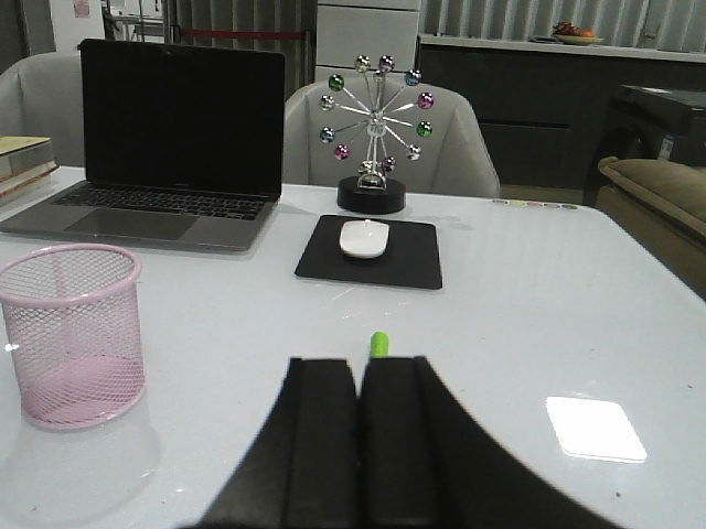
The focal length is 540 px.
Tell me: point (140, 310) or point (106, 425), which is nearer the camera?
point (106, 425)
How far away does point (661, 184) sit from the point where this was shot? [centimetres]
139.9
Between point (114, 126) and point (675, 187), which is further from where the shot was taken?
point (675, 187)
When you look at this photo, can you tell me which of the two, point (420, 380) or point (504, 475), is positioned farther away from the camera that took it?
point (420, 380)
